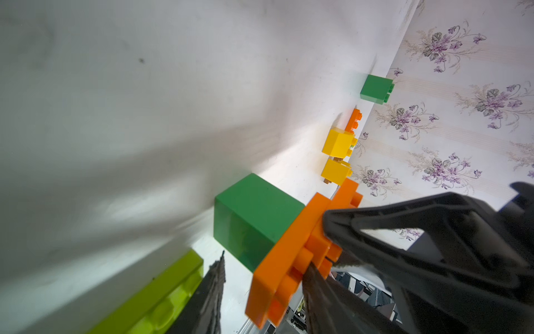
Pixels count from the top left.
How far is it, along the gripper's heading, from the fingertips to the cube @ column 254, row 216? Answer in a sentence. Ignoring sideways offset, the cube @ column 254, row 216 is ahead of the fingertips along the gripper's axis by 1.3 cm.
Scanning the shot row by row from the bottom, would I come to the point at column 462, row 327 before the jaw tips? Yes.
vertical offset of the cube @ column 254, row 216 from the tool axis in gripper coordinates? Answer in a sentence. For the arm to point straight at the cube @ column 254, row 216, its up/down shift in the gripper's frame is 2.2 cm up.
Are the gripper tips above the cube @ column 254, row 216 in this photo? No.
